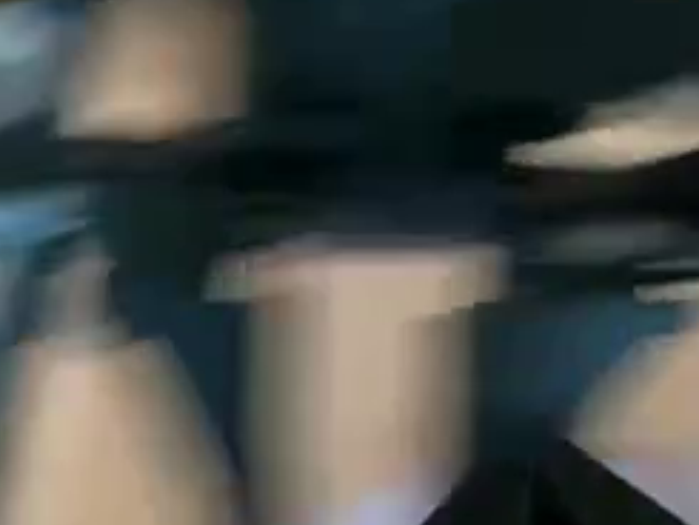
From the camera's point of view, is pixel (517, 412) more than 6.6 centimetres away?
yep
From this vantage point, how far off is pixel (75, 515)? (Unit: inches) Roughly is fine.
12 inches
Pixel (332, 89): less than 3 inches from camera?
nope
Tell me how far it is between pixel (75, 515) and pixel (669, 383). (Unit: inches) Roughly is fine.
8 inches
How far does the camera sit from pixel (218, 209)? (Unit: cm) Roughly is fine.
14 centimetres
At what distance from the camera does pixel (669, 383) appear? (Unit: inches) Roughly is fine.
12 inches
